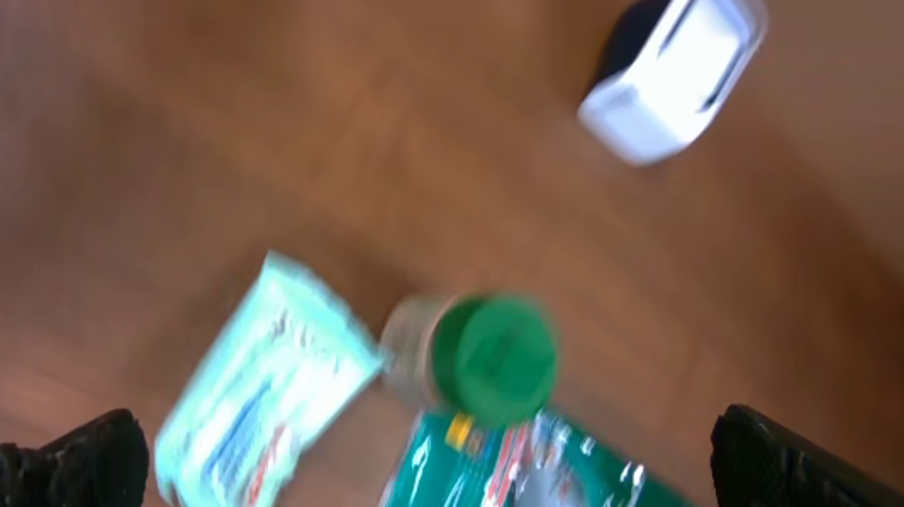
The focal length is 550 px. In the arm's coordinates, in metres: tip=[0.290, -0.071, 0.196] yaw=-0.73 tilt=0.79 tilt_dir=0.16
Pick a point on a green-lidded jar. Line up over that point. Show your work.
Green-lidded jar: at (470, 345)
Where the gripper would land: (208, 362)
Error right in the image: about 0.105 m
Error up in the image: about 0.009 m
Image right, in the arm's axes = (cos(yaw), sin(yaw)) = (cos(-0.73), sin(-0.73)) = (0.745, -0.667)
Image up, in the arm's axes = (-sin(yaw), cos(yaw)) = (0.667, 0.745)
Move = error right * image right + error up * image up = 0.105 * (0.745, -0.667) + 0.009 * (0.667, 0.745) = (0.084, -0.063) m
New position = tip + move = (0.290, -0.071) + (0.084, -0.063) = (0.374, -0.134) m
Distance to move = sqrt(0.084^2 + (-0.063)^2) = 0.105 m
Lined up before moving (within 0.02 m)? 0.105 >= 0.02, so no
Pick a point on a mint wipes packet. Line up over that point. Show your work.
Mint wipes packet: at (292, 362)
Where the gripper would land: (208, 362)
Error right in the image: about 0.037 m
Error up in the image: about -0.001 m
Image right, in the arm's axes = (cos(yaw), sin(yaw)) = (cos(-0.73), sin(-0.73)) = (0.745, -0.667)
Image up, in the arm's axes = (-sin(yaw), cos(yaw)) = (0.667, 0.745)
Move = error right * image right + error up * image up = 0.037 * (0.745, -0.667) + (-0.001) * (0.667, 0.745) = (0.027, -0.025) m
New position = tip + move = (0.290, -0.071) + (0.027, -0.025) = (0.317, -0.096) m
Distance to move = sqrt(0.027^2 + (-0.025)^2) = 0.037 m
Lined up before moving (within 0.02 m)? 0.037 >= 0.02, so no
